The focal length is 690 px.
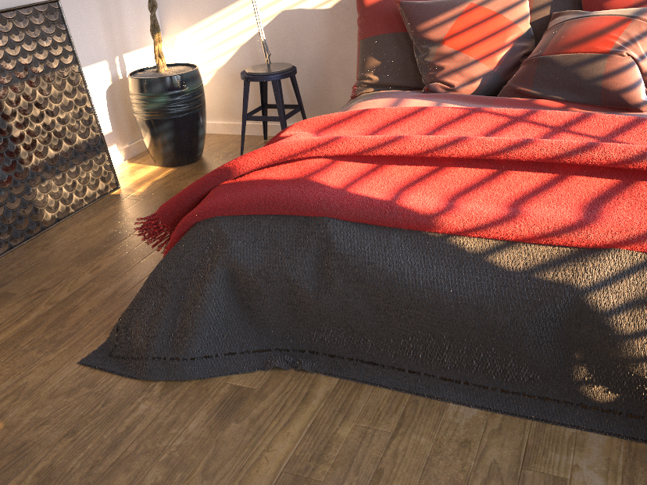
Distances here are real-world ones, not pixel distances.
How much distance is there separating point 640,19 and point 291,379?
195 centimetres

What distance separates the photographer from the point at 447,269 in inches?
75.7

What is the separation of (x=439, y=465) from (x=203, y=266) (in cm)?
95

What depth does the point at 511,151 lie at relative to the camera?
2023 millimetres

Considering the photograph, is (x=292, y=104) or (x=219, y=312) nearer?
(x=219, y=312)

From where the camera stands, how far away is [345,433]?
1.89 metres

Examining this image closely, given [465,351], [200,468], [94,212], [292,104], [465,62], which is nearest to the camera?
[200,468]

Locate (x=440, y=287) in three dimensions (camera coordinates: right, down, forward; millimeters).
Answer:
(318, 125, 1903)

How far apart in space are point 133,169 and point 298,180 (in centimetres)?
227

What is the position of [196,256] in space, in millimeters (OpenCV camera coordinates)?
(-408, 45, 2208)

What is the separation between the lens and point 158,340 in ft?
7.17

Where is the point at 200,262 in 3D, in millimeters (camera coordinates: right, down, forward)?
(-394, 65, 2200)

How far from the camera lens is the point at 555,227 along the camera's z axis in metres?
1.84

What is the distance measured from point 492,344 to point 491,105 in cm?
129

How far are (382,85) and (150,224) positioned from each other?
4.47ft

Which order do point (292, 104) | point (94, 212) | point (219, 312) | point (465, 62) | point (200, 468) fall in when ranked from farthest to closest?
point (292, 104)
point (94, 212)
point (465, 62)
point (219, 312)
point (200, 468)

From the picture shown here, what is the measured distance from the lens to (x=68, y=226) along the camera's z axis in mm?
3416

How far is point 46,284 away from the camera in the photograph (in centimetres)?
285

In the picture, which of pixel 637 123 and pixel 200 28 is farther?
pixel 200 28

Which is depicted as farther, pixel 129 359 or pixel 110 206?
pixel 110 206

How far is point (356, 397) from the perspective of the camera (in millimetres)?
2028

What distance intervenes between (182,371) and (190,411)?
173 millimetres

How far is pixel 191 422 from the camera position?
197 cm
